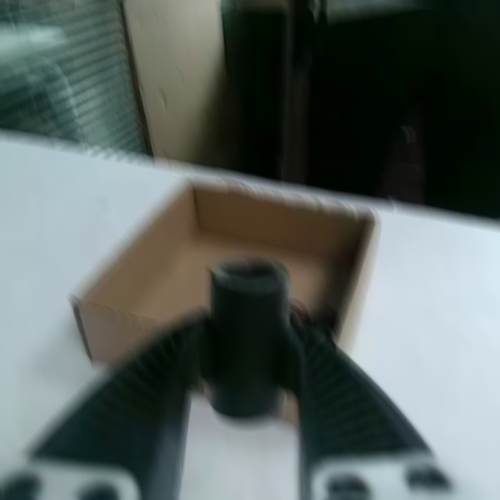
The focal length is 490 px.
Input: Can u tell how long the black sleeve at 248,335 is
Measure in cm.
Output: 4.5 centimetres
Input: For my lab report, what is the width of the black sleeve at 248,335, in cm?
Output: 2.3 centimetres
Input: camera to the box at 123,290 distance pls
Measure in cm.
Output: 32.6 centimetres
